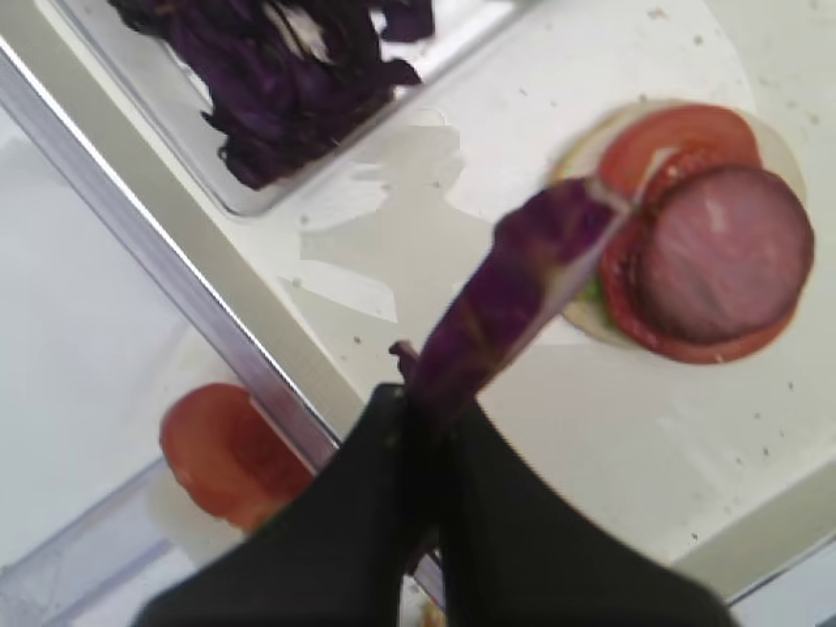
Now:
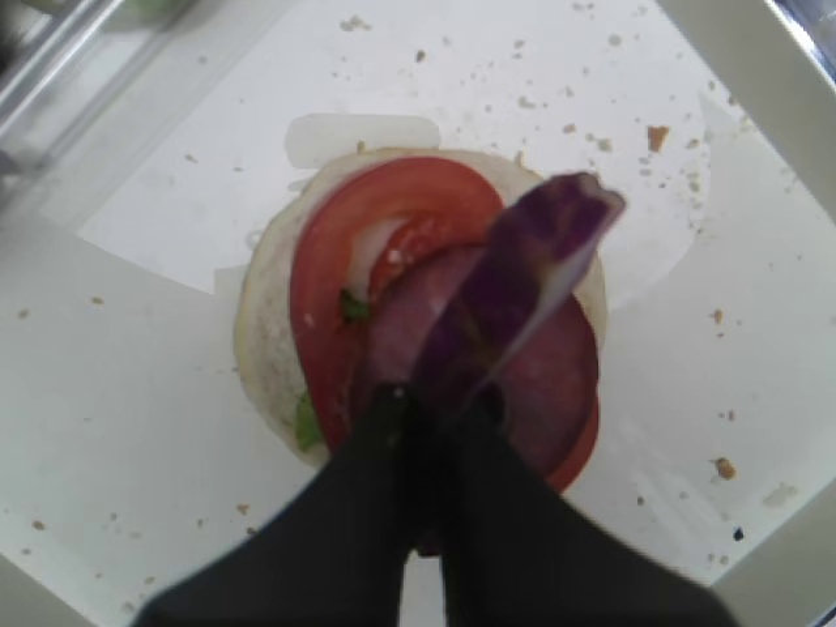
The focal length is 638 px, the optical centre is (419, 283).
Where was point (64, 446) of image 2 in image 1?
[390, 284]
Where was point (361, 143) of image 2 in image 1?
[643, 95]
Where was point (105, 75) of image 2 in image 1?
[478, 23]
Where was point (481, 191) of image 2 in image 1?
[742, 130]
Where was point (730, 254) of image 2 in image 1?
out of view
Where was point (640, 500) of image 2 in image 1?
[792, 388]
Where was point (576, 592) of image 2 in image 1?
on the gripper
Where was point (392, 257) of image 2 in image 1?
[670, 170]
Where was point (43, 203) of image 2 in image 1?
[416, 108]
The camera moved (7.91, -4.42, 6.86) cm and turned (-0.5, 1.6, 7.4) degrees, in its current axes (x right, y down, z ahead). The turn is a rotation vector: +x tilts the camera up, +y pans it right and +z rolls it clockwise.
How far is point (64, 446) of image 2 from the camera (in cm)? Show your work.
Match in image 1: (390, 284)
Lens distortion: small
Without the rotation = (390, 284) rotated by (0.5, -1.6, -7.4) degrees = (372, 283)
Shift in x = 372 - 64 = 308 px
Pixels from centre = 372 - 419 = -47 px
Depth = (focal length * move right - pixels from centre * move ahead) / shift = (638 * 7.91 - (-47) * 6.86) / 308 = (5046.58 - (-322.42)) / 308 = 5369 / 308 = 17.4 cm
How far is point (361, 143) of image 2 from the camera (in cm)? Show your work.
Match in image 1: (643, 95)
Lens distortion: small
Without the rotation = (643, 95) rotated by (0.5, -1.6, -7.4) degrees = (598, 65)
Shift in x = 598 - 361 = 237 px
Pixels from centre = 598 - 419 = 179 px
Depth = (focal length * move right - pixels from centre * move ahead) / shift = (638 * 7.91 - 179 * 6.86) / 237 = (5046.58 - 1227.94) / 237 = 3818.64 / 237 = 16.1 cm
